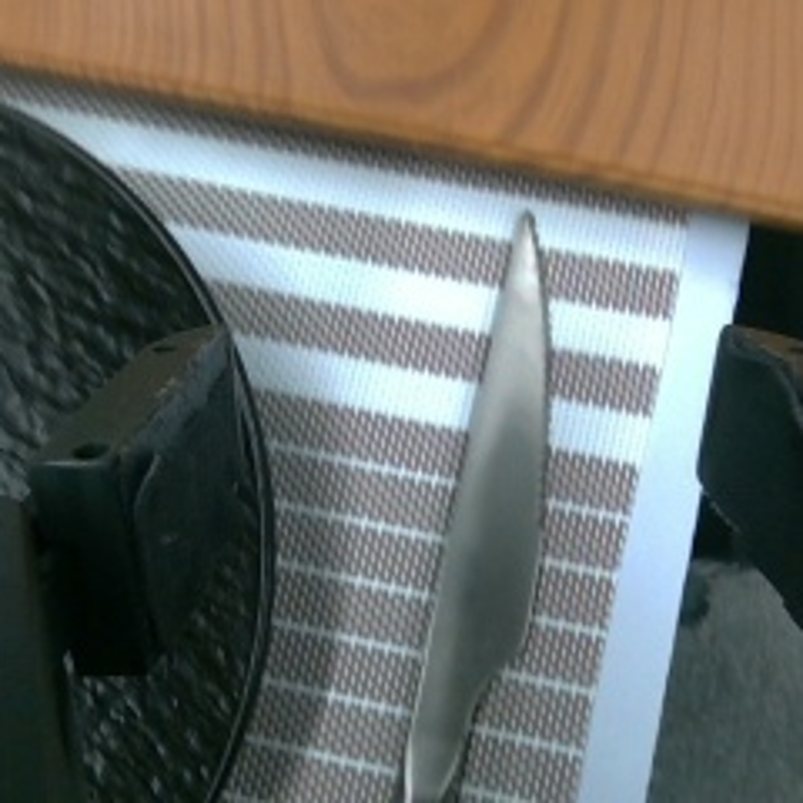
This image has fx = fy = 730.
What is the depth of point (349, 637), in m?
0.171
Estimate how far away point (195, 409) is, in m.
0.093
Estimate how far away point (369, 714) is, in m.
0.170
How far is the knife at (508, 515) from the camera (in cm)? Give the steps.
Actual size ≈ 2.0 cm
Endpoints: (454, 505), (539, 521)
Size in the image = √((539 − 454)² + (521 − 505)²) = 86 px
Distance from the camera = focal length × actual size ÷ size in the image = 730 × 2.0 ÷ 86 = 17.0 cm
